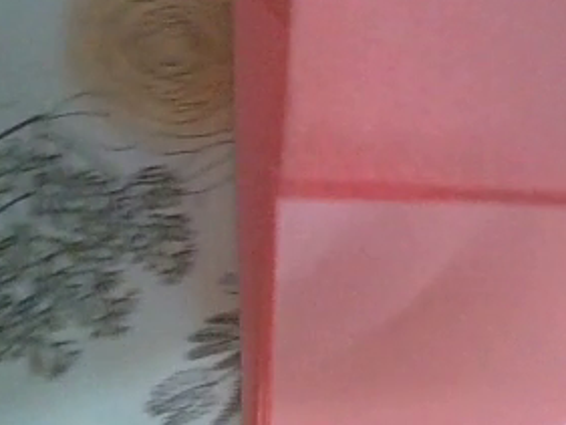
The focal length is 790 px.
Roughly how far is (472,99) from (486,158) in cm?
1.0

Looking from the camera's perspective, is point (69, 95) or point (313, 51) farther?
point (69, 95)

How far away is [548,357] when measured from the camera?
13.8cm

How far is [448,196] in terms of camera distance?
0.424 feet

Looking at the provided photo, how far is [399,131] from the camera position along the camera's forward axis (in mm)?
128

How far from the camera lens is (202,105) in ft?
0.533

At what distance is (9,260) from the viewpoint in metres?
0.153

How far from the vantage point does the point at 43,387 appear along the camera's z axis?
0.153 metres

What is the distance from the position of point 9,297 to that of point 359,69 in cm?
7.7

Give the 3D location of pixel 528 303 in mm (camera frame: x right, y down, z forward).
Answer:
(44, 16, 135)

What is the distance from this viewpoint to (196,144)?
162mm

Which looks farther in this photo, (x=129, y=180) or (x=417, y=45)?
(x=129, y=180)

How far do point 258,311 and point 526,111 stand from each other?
6.8 cm

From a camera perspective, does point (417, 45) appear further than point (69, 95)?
No

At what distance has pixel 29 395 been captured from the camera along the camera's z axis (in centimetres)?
15.3

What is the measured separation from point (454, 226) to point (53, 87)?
0.264 ft

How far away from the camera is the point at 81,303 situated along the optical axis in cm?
15.6

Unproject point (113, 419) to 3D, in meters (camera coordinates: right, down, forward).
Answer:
(-0.031, 0.039, 0.156)

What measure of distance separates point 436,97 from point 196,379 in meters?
0.074

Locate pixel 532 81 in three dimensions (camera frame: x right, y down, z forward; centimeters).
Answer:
(4.2, -2.2, 12.8)

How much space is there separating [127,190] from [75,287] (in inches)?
0.80
